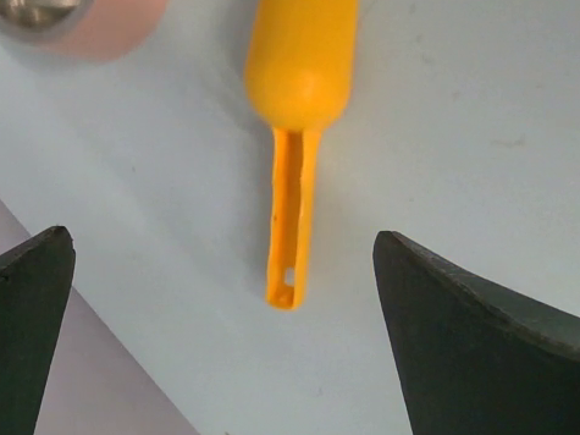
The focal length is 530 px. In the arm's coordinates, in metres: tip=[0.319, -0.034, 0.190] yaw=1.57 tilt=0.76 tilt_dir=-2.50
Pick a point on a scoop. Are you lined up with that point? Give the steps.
Scoop: at (304, 31)
Where the gripper would land, going straight down: (377, 128)
Gap right in the picture ≈ -0.033 m
Gap up in the picture ≈ 0.054 m
Picture right, in the arm's axes = (cos(yaw), sin(yaw)) = (cos(1.57), sin(1.57)) = (0.001, 1.000)
Picture up, in the arm's axes = (-sin(yaw), cos(yaw)) = (-1.000, 0.001)
Move = gap right × picture right + gap up × picture up = -0.033 × (0.001, 1.000) + 0.054 × (-1.000, 0.001) = (-0.054, -0.033) m
New position = tip + move = (0.319, -0.034) + (-0.054, -0.033) = (0.265, -0.067) m
Length of the move = √((-0.054)² + (-0.033)²) = 0.063 m
Lined up (within 0.02 m)? 0.063 ≥ 0.02, so no
